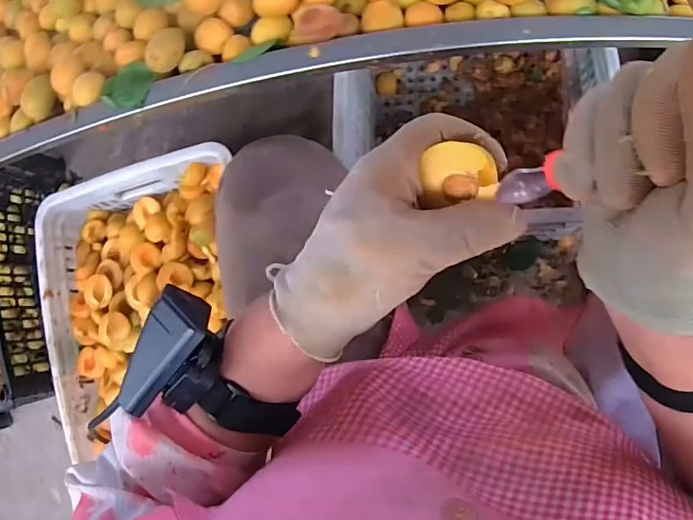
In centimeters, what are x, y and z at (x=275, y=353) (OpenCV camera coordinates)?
(-3.7, 4.7, 25.7)

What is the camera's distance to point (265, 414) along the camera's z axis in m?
0.273

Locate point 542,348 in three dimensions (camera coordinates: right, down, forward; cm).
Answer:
(17.4, 8.0, 43.2)

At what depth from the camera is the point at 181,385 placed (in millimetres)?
249

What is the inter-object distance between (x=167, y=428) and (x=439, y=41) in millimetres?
359

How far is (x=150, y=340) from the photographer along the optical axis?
245 mm

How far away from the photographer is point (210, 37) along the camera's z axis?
1.552 ft

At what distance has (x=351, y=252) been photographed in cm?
23.8

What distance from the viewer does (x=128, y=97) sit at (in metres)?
0.461

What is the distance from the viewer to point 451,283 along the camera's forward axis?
0.819m

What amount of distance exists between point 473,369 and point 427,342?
17.4 centimetres

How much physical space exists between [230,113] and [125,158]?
278 millimetres

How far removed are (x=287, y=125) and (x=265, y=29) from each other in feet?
1.256

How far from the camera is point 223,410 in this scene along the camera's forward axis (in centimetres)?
26.5

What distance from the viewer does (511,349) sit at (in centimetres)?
44.0

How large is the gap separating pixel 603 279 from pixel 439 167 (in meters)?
0.109

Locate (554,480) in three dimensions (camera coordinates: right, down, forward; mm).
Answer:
(102, 113, 228)
